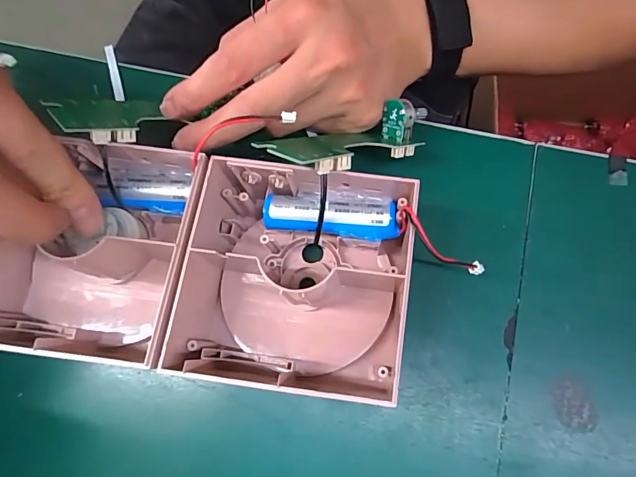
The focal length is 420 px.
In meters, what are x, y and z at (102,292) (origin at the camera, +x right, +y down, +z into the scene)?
(-0.112, 0.029, 0.232)

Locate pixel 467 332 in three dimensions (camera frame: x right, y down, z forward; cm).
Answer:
(8.1, 5.1, 21.8)

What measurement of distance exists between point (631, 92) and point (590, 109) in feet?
0.280

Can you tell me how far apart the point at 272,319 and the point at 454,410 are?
0.103 metres

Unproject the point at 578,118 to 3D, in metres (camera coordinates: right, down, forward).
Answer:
(0.633, -0.291, 0.950)

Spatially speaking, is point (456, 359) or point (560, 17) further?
point (560, 17)

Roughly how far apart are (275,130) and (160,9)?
250 millimetres

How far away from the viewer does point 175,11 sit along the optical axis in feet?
1.271

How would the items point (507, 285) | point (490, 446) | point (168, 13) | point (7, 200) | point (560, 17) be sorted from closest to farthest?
point (7, 200)
point (490, 446)
point (507, 285)
point (560, 17)
point (168, 13)

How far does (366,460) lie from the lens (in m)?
0.204

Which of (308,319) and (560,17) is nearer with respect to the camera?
(308,319)

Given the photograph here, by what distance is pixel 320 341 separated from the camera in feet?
0.688

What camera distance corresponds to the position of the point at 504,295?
221 mm

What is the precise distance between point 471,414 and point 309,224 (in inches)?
4.95

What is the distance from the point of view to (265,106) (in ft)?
0.683

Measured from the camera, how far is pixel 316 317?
0.214m

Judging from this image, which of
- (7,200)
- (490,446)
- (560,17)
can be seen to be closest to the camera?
(7,200)

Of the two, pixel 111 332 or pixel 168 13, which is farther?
pixel 168 13

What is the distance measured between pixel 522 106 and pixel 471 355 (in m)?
0.932

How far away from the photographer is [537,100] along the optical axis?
3.109 feet

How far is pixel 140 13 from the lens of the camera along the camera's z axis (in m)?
0.398

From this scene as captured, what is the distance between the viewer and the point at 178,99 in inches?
8.71

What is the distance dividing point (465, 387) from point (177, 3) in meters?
0.395
